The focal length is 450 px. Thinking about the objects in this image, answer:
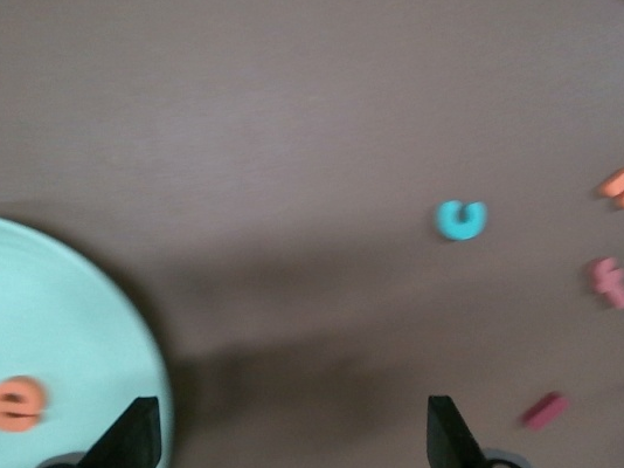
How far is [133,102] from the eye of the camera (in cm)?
23.0

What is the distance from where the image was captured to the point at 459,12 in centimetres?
24.9

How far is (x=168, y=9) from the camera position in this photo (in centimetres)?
22.9

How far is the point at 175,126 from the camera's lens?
233mm

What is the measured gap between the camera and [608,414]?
278 millimetres

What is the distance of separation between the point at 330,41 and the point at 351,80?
0.90 inches

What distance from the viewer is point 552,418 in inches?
10.72

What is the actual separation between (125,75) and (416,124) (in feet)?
0.507

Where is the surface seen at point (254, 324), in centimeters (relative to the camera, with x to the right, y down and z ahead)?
(-3.1, 4.9, 24.5)

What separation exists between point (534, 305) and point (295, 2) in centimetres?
22.0

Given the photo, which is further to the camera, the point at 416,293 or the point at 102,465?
the point at 416,293

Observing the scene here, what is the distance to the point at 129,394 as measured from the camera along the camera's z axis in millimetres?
227

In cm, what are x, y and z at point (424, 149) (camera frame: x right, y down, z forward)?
(6.3, -4.7, 25.2)

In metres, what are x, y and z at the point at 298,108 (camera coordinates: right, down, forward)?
(-0.007, -0.067, 0.241)

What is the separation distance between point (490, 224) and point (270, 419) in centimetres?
16.7

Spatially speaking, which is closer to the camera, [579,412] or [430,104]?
[430,104]

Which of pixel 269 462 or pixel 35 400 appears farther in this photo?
pixel 269 462

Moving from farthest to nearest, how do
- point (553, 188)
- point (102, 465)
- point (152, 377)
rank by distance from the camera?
point (553, 188) → point (152, 377) → point (102, 465)

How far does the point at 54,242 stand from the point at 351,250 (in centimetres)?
14.4

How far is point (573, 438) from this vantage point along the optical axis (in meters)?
0.276

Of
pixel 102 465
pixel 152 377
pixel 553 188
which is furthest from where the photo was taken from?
pixel 553 188

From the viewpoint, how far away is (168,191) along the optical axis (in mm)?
235

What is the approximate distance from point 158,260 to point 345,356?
0.373ft
